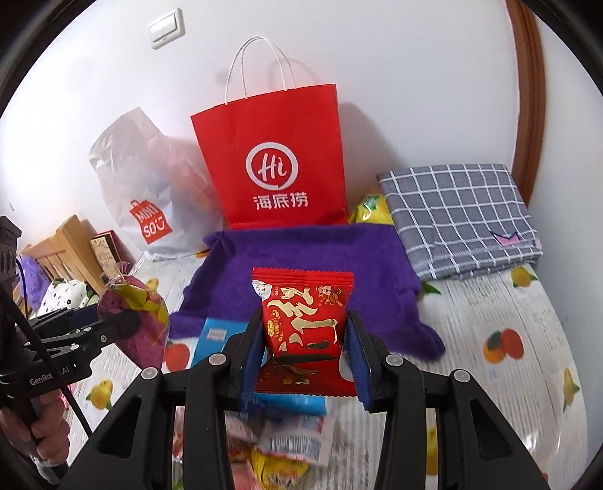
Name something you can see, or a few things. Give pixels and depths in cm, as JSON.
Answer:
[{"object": "red paper bag", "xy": [279, 161], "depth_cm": 33.4}, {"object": "purple towel", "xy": [301, 259], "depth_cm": 39.6}, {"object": "yellow packet", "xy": [371, 207], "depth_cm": 40.6}, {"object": "folded grey checked cloth", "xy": [459, 210], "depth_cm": 36.4}, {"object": "red snack packet", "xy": [303, 320], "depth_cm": 10.0}]

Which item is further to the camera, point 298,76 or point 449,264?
point 298,76

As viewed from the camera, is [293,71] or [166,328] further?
[293,71]

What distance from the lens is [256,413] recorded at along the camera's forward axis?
0.624 ft

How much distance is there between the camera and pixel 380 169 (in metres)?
0.45

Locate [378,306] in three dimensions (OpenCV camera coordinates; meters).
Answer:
(0.099, 0.068, 0.305)

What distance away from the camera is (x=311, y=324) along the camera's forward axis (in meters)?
0.10

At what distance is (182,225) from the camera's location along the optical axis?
0.39 metres

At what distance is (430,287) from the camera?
1.033 ft

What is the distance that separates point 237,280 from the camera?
0.38 meters

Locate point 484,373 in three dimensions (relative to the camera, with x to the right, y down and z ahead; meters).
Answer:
(0.225, 0.148, 0.200)

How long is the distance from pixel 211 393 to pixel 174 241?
436mm

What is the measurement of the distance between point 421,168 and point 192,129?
19.40 inches

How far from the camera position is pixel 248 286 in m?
0.37

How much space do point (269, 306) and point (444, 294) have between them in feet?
0.99

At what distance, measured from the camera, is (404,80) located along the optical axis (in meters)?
0.32

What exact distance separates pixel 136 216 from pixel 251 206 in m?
0.25
